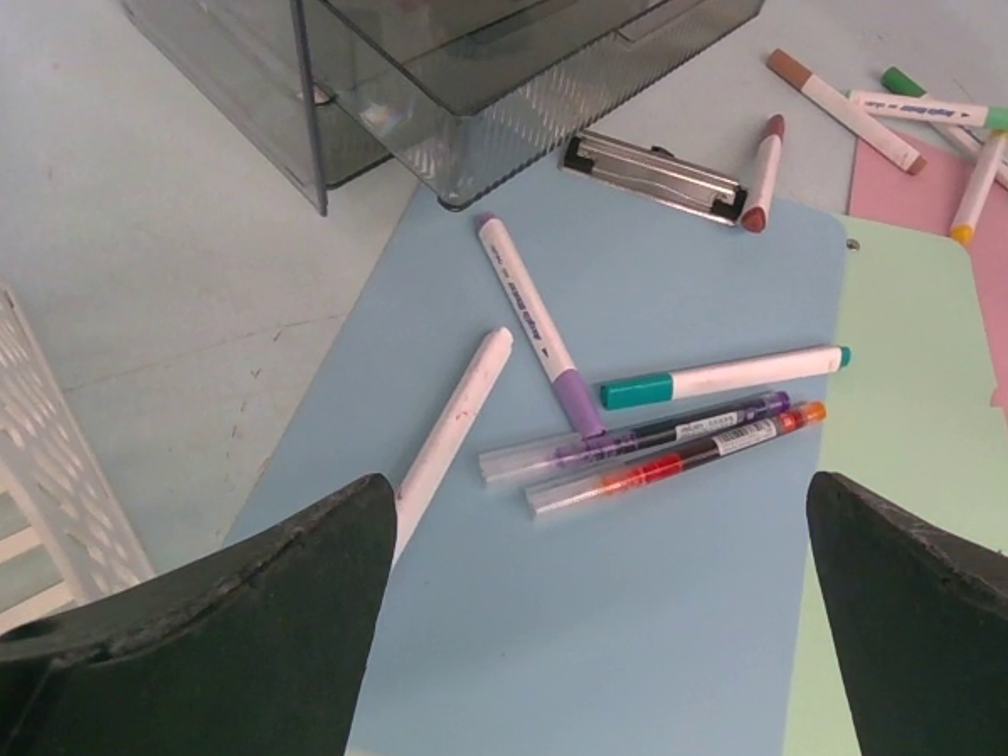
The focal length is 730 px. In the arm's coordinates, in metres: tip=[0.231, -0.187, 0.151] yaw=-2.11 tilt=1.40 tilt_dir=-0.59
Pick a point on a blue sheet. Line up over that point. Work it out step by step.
Blue sheet: at (583, 655)
Going straight down, the gripper lands at: (509, 633)
Error right in the picture ≈ 0.027 m
Error up in the picture ≈ -0.007 m
Picture right, in the arm's axes = (cos(yaw), sin(yaw)) = (cos(-2.11), sin(-2.11)) = (-0.513, -0.858)
Picture up, in the arm's axes = (-sin(yaw), cos(yaw)) = (0.858, -0.513)
Move = error right × picture right + error up × picture up = 0.027 × (-0.513, -0.858) + (-0.007) × (0.858, -0.513) = (-0.020, -0.020) m
New position = tip + move = (0.231, -0.187) + (-0.020, -0.020) = (0.211, -0.207) m
Length of the move = √((-0.020)² + (-0.020)²) = 0.028 m
Lined up already (within 0.02 m)? 0.028 ≥ 0.02, so no
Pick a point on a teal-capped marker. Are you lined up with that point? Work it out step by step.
Teal-capped marker: at (662, 386)
Going straight down, the gripper lands at: (509, 633)
Error right in the picture ≈ 0.059 m
Error up in the picture ≈ 0.104 m
Picture right, in the arm's axes = (cos(yaw), sin(yaw)) = (cos(-2.11), sin(-2.11)) = (-0.513, -0.858)
Picture up, in the arm's axes = (-sin(yaw), cos(yaw)) = (0.858, -0.513)
Move = error right × picture right + error up × picture up = 0.059 × (-0.513, -0.858) + 0.104 × (0.858, -0.513) = (0.059, -0.104) m
New position = tip + move = (0.231, -0.187) + (0.059, -0.104) = (0.290, -0.291) m
Length of the move = √(0.059² + (-0.104)²) = 0.120 m
Lined up (within 0.02 m)? 0.120 ≥ 0.02, so no
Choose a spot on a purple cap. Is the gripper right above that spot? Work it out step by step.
Purple cap: at (567, 386)
Going straight down, the gripper lands at: (509, 633)
Error right in the picture ≈ 0.017 m
Error up in the picture ≈ 0.101 m
Picture right, in the arm's axes = (cos(yaw), sin(yaw)) = (cos(-2.11), sin(-2.11)) = (-0.513, -0.858)
Picture up, in the arm's axes = (-sin(yaw), cos(yaw)) = (0.858, -0.513)
Move = error right × picture right + error up × picture up = 0.017 × (-0.513, -0.858) + 0.101 × (0.858, -0.513) = (0.078, -0.066) m
New position = tip + move = (0.231, -0.187) + (0.078, -0.066) = (0.309, -0.253) m
Length of the move = √(0.078² + (-0.066)²) = 0.102 m
Lined up (within 0.02 m)? 0.102 ≥ 0.02, so no
